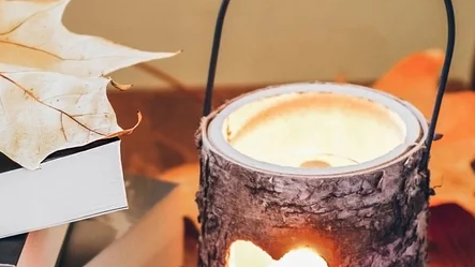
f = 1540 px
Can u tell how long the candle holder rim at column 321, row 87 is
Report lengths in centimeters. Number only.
8.8
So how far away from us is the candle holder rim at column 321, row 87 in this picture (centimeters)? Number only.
62.9
